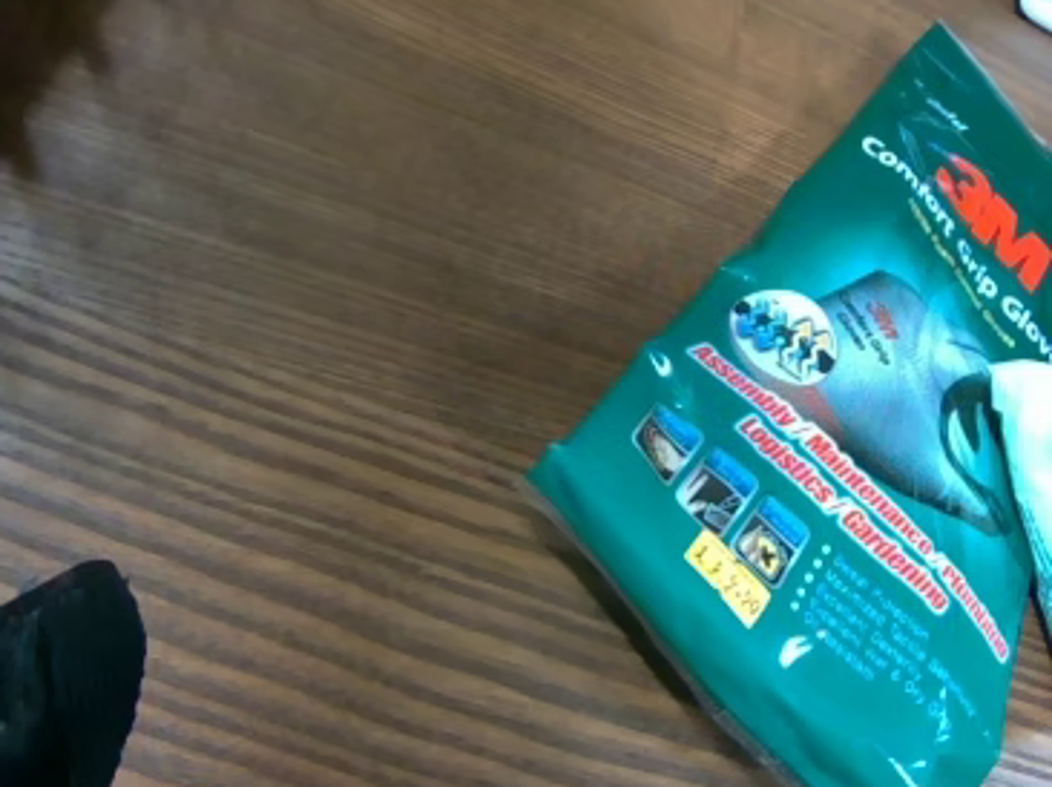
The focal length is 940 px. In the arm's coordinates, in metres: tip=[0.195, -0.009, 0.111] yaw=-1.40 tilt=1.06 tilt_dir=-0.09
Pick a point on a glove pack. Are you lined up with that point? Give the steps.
Glove pack: pixel (880, 423)
Where the gripper would land if it went straight down: (360, 732)
Offset right in the image ≈ 0.125 m
Offset up in the image ≈ 0.081 m
Image right, in the arm's axes = (cos(yaw), sin(yaw)) = (cos(-1.40), sin(-1.40)) = (0.170, -0.985)
Image up, in the arm's axes = (-sin(yaw), cos(yaw)) = (0.985, 0.170)
Move = offset right × image right + offset up × image up = 0.125 × (0.170, -0.985) + 0.081 × (0.985, 0.170) = (0.101, -0.109) m
Goal = tip + move = (0.195, -0.009) + (0.101, -0.109) = (0.296, -0.118) m
Length of the move = √(0.101² + (-0.109)²) = 0.149 m
Lined up (within 0.02 m)? 0.149 ≥ 0.02, so no
